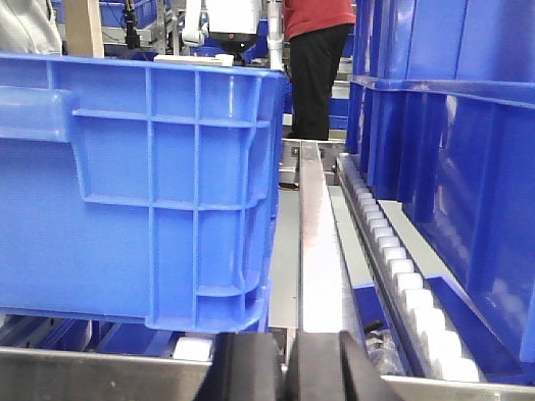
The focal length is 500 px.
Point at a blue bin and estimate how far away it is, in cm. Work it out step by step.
Pixel: (118, 184)
Endpoints: (104, 321), (121, 61)
Span in pixels = sqrt((121 - 104)**2 + (321 - 61)**2) = 261 px
Real span ~ 16.2 cm
Depth = focal length * real span / span in pixels = 500 * 16.2 / 261 = 31.0 cm
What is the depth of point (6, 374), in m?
0.267
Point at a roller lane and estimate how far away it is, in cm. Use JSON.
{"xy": [404, 291], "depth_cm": 42.1}
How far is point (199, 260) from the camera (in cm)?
30.4
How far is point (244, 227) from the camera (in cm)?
30.3
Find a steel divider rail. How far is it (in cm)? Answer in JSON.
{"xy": [314, 245], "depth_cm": 48.7}
